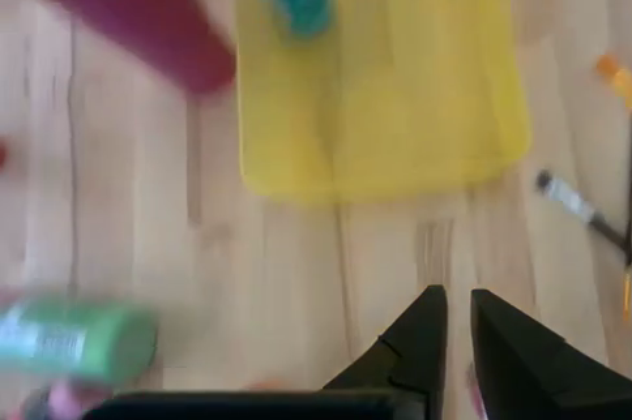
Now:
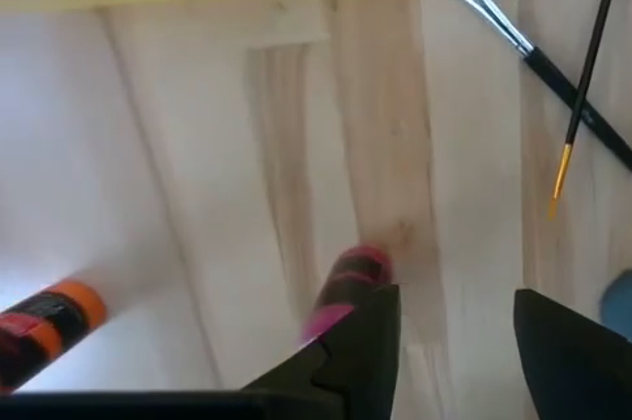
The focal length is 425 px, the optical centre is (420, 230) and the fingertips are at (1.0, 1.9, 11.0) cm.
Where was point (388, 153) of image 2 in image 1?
[505, 284]
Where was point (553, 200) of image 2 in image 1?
[625, 312]
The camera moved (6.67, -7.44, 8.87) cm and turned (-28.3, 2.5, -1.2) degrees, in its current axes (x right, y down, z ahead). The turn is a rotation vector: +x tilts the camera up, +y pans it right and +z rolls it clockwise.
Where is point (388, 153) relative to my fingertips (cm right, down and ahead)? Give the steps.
In image 1: (505, 284)
Lens distortion: small
Without the rotation = (505, 284) rotated by (28.3, -2.5, 1.2) degrees = (491, 69)
Shift in x = 491 - 388 = 103 px
Pixels from centre = 491 - 420 = 71 px
Depth = (focal length · move right - pixels from centre · move ahead) / shift = (425 · 6.67 - 71 · 8.87) / 103 = (2834.75 - 629.77) / 103 = 2204.98 / 103 = 21.4 cm
Right of the camera = (x - centre x) · depth / focal length = (388 - 420) · 21.4 / 425 = -1.6 cm
Down from the camera = (y - centre y) · depth / focal length = (153 - 230) · 21.4 / 425 = -3.9 cm
Offset = (right, down, depth) - fingertips = (-1.6, -3.9, 21.4) - (1.0, 1.9, 11.0) = (-2.6, -5.8, 10.4) cm
Between the fingers? no
